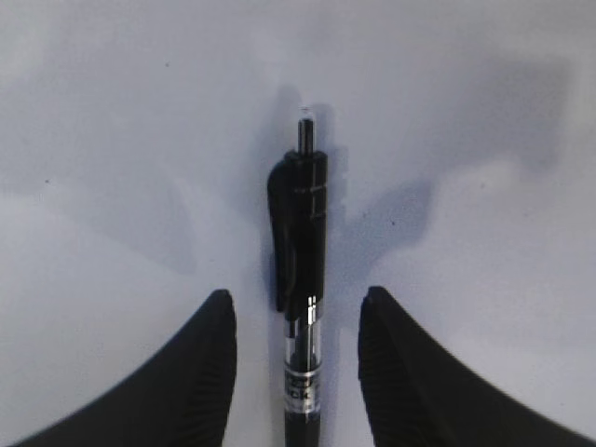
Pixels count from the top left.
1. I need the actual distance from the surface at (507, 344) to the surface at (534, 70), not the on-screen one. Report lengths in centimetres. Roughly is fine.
roughly 9 cm
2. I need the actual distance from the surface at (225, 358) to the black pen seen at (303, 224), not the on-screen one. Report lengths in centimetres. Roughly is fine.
roughly 4 cm
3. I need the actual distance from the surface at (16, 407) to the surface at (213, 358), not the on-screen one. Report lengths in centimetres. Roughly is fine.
roughly 10 cm
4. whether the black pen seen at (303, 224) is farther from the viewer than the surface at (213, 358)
yes
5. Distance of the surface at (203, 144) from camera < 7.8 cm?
no
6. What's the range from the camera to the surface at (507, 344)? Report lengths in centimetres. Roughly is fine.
roughly 15 cm
